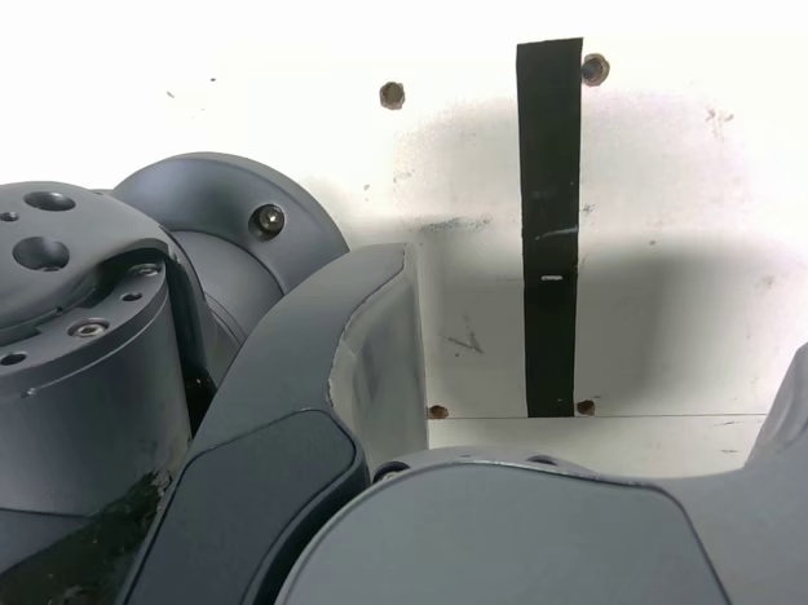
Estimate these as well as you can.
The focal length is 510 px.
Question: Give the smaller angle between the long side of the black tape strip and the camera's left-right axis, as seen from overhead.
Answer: 82 degrees

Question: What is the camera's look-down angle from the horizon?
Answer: 60 degrees

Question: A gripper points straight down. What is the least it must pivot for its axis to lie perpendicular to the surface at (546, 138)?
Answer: 0 degrees

